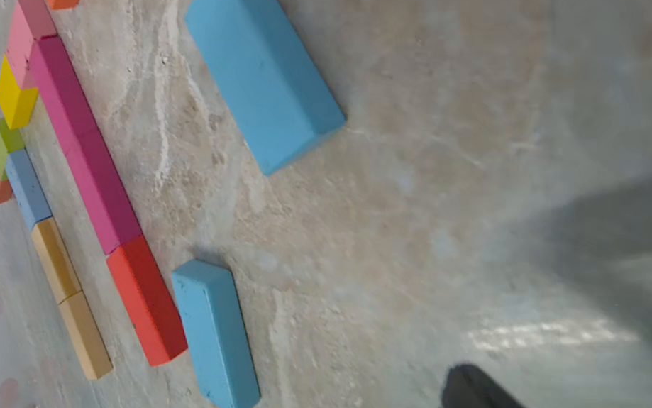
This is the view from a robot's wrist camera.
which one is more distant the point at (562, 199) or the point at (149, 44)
the point at (149, 44)
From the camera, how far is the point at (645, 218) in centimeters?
10.6 cm
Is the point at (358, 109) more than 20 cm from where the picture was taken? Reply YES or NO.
NO
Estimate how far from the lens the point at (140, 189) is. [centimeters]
23.8 cm
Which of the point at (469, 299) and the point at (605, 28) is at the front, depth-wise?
the point at (605, 28)
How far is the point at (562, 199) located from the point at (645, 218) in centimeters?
1.3 cm
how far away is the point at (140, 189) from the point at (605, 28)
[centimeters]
20.6 cm
